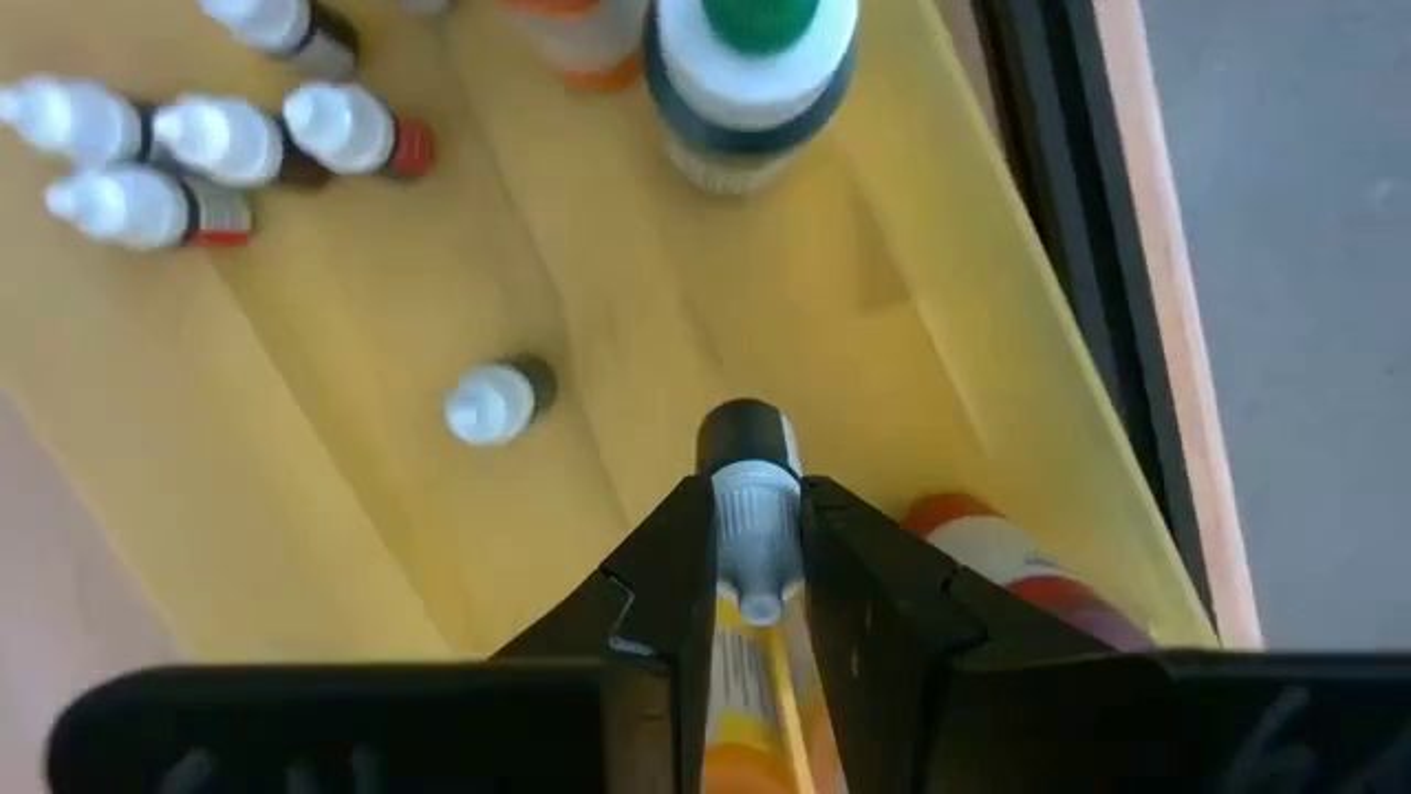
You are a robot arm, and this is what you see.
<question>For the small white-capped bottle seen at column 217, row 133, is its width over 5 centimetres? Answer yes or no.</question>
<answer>no</answer>
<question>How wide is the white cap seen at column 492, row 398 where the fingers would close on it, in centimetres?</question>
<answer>about 2.0 centimetres</answer>
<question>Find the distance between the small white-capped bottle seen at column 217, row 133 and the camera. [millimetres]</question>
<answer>about 154 millimetres</answer>
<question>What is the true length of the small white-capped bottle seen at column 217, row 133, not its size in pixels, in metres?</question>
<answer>about 0.040 metres</answer>
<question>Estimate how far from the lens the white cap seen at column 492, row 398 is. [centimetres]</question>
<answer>about 16.2 centimetres</answer>
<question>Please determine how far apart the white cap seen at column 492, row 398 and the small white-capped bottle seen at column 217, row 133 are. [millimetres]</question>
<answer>about 82 millimetres</answer>
